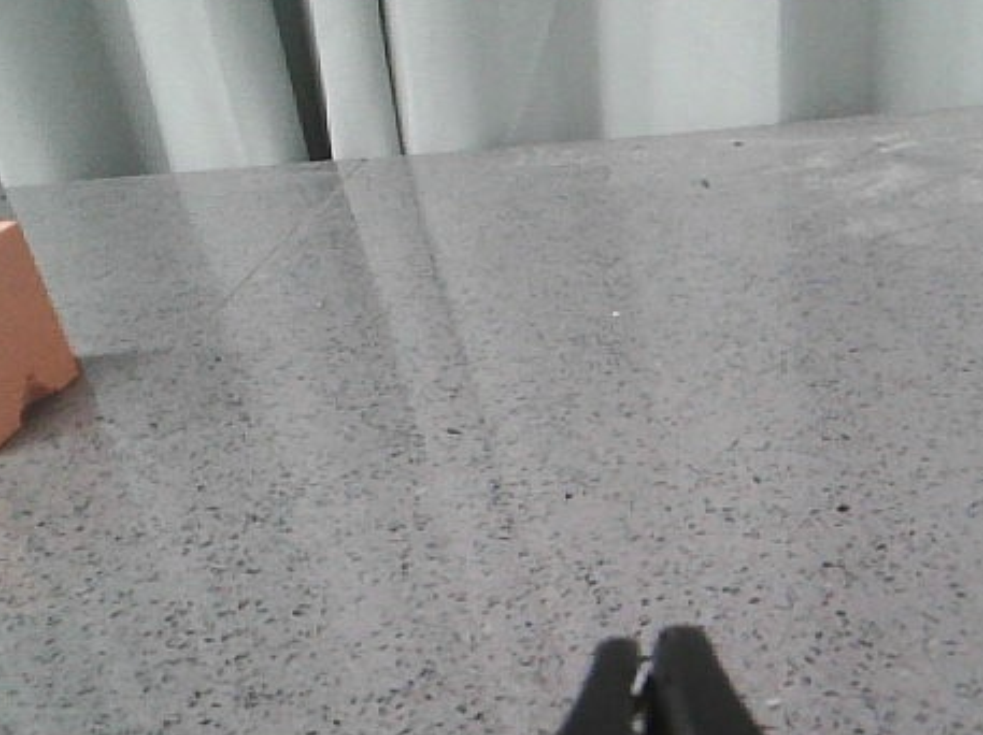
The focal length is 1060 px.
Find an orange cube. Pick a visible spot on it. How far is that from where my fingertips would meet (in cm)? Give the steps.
Where the fingertips would meet: at (673, 714), depth ≈ 11.7 cm
Orange cube: at (11, 340), depth ≈ 35.9 cm
Forward = object depth − fingertip depth = 35.9 − 11.7 = 24.2 cm
Right of the fingertips ≈ -21.6 cm
Down from the fingertips ≈ -6.0 cm
Straight-line distance = √(forward² + right² + down²) = √(24.2² + (-21.6)² + (-6.0)²) = 33.0 cm
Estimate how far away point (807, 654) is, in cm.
22.8
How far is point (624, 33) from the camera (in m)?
0.621
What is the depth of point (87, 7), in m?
0.650
